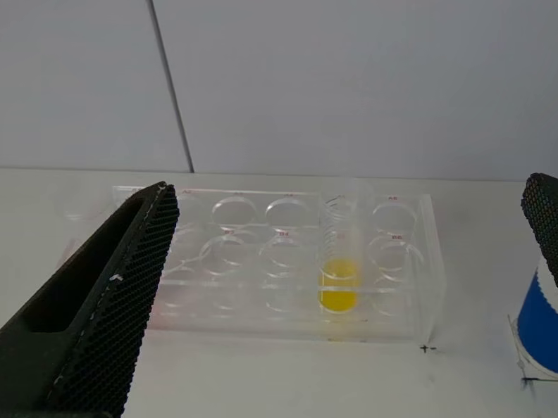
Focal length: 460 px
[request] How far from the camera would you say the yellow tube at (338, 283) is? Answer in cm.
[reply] 28.5 centimetres.
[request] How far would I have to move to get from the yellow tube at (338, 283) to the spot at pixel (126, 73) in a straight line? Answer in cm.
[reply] 24.8 centimetres.
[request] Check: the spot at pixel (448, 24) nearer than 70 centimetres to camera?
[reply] Yep.
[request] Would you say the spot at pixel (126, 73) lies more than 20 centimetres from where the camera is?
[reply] Yep.
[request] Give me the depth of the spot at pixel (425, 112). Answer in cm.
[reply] 38.5 centimetres.
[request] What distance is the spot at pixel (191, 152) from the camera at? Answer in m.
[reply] 0.440 metres.
